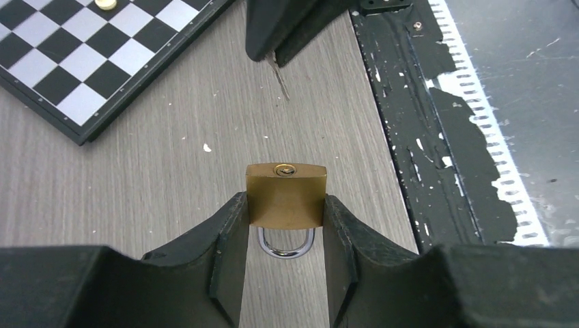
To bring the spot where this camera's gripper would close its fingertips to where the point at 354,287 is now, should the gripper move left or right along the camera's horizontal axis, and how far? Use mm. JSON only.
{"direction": "right", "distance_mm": 19}

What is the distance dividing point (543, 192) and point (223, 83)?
0.362 m

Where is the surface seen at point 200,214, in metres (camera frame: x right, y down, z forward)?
(-0.087, 0.048, 0.288)

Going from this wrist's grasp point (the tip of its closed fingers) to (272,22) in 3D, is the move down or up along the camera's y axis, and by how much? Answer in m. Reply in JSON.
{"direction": "up", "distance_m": 0.077}

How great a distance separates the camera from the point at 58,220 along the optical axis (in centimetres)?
28.0

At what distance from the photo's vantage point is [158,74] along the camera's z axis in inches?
13.01

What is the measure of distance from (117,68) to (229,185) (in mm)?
174

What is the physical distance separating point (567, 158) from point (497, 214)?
0.364ft

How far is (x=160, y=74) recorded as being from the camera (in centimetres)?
33.5

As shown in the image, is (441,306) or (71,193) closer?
(441,306)

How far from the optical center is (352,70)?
34.7cm

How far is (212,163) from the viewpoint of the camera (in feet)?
0.998

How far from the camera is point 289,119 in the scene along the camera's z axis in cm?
32.3

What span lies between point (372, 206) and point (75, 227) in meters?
0.289

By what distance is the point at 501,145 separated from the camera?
12.60 inches

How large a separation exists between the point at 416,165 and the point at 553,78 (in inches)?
8.36

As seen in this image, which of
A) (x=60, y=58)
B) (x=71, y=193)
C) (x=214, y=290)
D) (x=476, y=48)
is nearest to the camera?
(x=214, y=290)

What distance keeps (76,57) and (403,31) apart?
0.378 meters

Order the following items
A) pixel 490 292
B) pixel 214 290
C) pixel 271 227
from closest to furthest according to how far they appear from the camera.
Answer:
pixel 490 292, pixel 214 290, pixel 271 227

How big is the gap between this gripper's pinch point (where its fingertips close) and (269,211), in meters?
0.013

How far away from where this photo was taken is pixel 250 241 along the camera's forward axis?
281mm

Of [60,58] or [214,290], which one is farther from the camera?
[60,58]

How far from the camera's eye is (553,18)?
1.243ft

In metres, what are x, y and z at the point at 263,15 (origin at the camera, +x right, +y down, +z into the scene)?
(-0.011, -0.064, 0.126)

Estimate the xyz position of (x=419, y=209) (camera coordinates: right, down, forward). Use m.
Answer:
(0.132, 0.045, 0.297)

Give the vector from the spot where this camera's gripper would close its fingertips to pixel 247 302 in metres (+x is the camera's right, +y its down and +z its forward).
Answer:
(-0.035, 0.105, 0.115)

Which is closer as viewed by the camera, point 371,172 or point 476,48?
point 371,172
